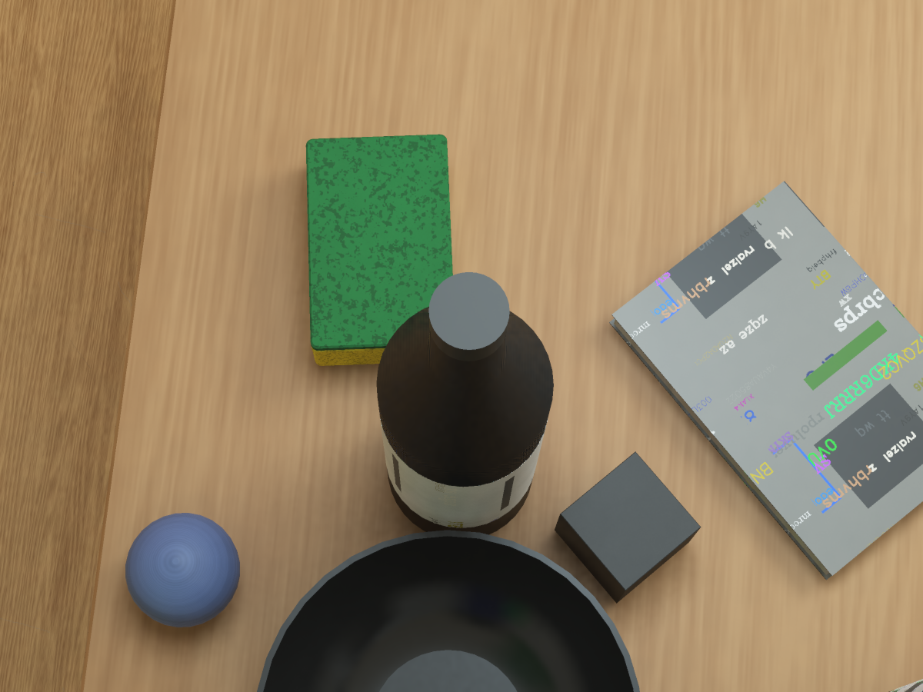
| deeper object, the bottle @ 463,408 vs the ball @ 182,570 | the ball |
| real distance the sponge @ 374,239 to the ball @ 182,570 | 0.197m |
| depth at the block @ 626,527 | 0.950m |
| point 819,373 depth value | 1.006m |
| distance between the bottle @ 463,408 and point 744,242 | 0.295m |
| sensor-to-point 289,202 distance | 1.043m |
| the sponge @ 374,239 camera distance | 0.998m |
